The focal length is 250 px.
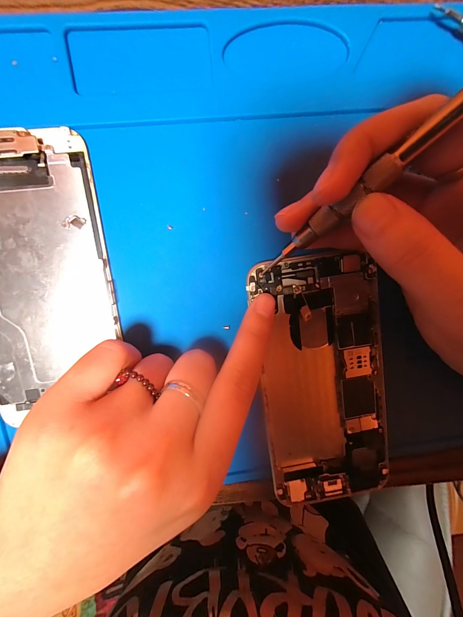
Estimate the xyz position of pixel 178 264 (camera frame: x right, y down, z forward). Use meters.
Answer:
(-0.026, -0.022, 0.125)

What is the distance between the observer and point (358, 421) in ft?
0.458

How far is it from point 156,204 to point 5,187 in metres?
0.064

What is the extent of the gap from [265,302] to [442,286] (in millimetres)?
65

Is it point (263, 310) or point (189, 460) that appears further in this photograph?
point (263, 310)

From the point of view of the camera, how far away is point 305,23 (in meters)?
0.112

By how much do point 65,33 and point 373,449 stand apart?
9.74 inches

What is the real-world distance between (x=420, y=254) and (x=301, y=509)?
0.965 feet

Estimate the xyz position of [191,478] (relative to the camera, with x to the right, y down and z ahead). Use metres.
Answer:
(-0.013, 0.057, 0.084)

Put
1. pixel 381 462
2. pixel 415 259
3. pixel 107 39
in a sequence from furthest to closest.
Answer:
pixel 381 462, pixel 107 39, pixel 415 259

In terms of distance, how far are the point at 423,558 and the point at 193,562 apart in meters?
0.387

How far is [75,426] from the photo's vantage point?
0.268 feet

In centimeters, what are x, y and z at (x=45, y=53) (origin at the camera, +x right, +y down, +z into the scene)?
(-7.8, -10.6, 10.5)

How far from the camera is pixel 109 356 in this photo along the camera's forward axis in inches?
3.80

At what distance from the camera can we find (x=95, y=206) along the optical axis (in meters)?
0.115

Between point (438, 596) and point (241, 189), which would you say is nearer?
point (241, 189)

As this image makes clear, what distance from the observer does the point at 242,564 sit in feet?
0.557

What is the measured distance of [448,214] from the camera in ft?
0.314

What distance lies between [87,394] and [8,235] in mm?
83

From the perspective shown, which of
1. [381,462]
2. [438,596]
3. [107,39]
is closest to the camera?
[107,39]

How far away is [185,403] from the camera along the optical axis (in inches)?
3.71

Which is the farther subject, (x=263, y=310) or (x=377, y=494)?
(x=377, y=494)

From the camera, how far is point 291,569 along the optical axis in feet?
0.556
